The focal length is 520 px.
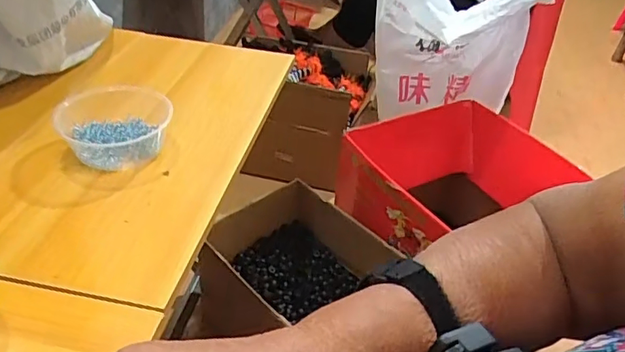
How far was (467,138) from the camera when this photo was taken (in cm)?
118.1

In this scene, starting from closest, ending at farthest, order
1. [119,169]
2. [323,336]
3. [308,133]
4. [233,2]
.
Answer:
[323,336] → [119,169] → [308,133] → [233,2]

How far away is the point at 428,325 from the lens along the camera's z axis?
26.1 centimetres

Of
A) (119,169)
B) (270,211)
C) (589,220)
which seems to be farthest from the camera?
(270,211)

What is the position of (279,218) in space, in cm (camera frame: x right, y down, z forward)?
(-6.8, 8.8, 107.4)

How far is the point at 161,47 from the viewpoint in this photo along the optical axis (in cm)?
96.7

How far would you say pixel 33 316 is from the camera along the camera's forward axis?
1.582 feet

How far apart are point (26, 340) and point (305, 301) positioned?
597mm

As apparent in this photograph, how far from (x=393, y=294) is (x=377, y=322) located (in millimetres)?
29

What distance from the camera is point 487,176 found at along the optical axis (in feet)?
4.002

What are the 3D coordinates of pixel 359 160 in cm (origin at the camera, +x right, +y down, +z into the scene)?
(9.3, -3.0, 102.8)

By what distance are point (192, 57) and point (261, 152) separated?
1.571 ft

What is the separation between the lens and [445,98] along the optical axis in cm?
114.2

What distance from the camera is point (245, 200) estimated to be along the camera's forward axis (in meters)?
1.495

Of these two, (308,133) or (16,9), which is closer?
(16,9)

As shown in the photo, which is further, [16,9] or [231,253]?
[231,253]

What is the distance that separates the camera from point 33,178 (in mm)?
633

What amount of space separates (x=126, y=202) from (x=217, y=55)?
1.439ft

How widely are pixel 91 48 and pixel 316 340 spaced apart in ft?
2.610

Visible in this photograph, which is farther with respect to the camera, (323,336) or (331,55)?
(331,55)

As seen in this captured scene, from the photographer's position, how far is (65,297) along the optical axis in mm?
501

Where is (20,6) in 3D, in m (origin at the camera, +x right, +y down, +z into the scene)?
(-0.389, -0.225, 0.696)

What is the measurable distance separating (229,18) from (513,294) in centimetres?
205.0
